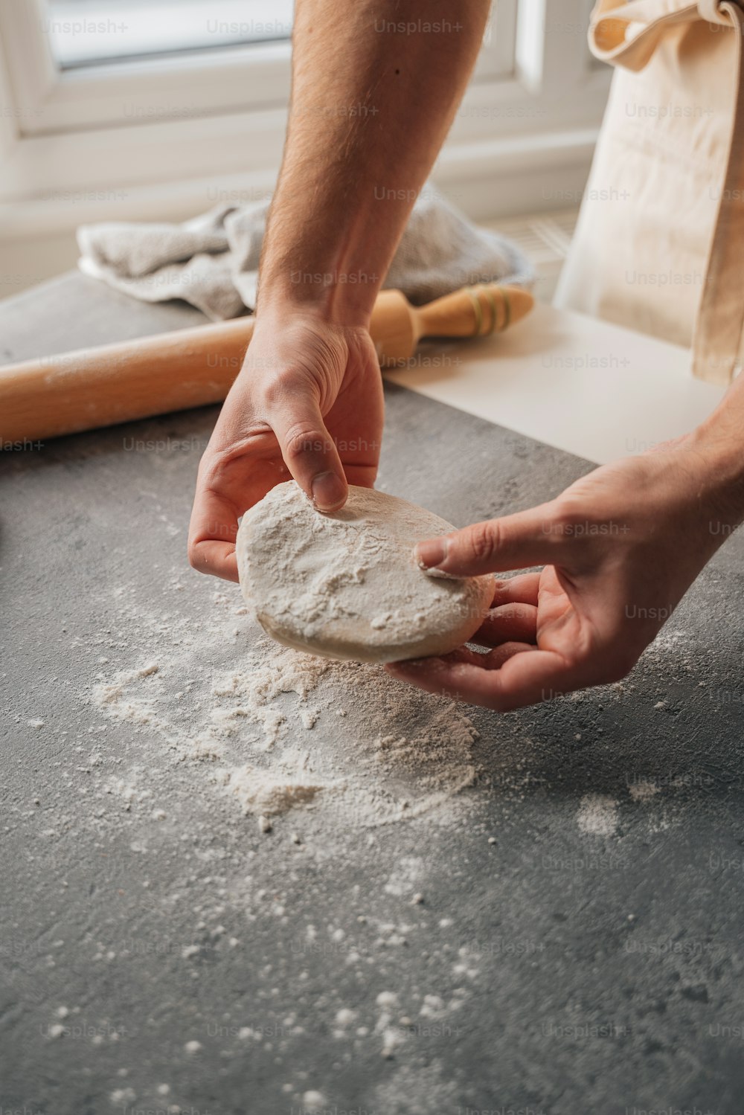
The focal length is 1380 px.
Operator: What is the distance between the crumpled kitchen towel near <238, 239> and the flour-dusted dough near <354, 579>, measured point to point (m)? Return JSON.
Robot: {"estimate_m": 0.545}
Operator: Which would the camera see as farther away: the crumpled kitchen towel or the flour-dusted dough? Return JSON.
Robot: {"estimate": "crumpled kitchen towel"}
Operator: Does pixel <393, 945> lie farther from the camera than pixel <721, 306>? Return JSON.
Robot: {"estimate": false}
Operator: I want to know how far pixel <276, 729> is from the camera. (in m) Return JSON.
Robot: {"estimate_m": 0.808}
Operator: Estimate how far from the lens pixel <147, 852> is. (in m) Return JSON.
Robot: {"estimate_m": 0.738}
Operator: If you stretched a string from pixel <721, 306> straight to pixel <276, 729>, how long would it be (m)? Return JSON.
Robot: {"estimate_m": 0.505}
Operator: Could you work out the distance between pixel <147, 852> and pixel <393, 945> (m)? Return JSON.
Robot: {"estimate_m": 0.144}
